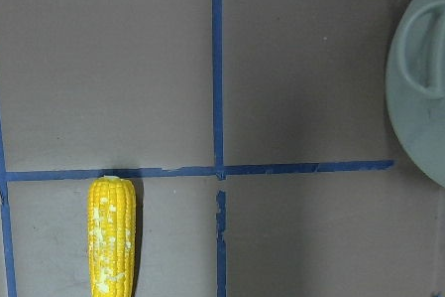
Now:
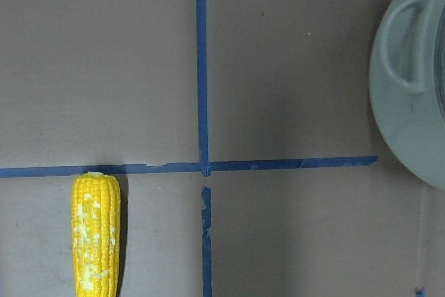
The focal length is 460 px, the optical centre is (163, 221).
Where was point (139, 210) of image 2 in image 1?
[154, 213]
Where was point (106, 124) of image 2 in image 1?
[122, 128]
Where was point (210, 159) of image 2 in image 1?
[225, 163]
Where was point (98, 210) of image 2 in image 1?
[114, 213]
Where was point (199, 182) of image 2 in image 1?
[214, 186]
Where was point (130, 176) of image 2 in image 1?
[145, 180]
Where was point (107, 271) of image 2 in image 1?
[122, 274]
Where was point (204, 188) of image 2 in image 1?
[219, 192]
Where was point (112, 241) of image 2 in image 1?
[127, 245]
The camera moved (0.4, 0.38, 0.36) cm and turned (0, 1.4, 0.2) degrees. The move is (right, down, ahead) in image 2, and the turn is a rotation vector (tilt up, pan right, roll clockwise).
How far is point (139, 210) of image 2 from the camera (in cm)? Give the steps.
In image 1: (154, 213)
Lens distortion: small
With the camera's turn undone = (154, 213) rotated by (0, -1.4, -0.2) degrees = (143, 213)
Disparity in x = 143 − 139 = 4 px, too small to triangulate
Depth ≈ 50.1 cm
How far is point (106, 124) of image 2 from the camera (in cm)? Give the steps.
In image 1: (122, 128)
Lens distortion: small
With the camera's turn undone = (122, 128) rotated by (0, -1.4, -0.2) degrees = (110, 128)
Disparity in x = 110 − 106 = 4 px, too small to triangulate
Depth ≈ 48.4 cm
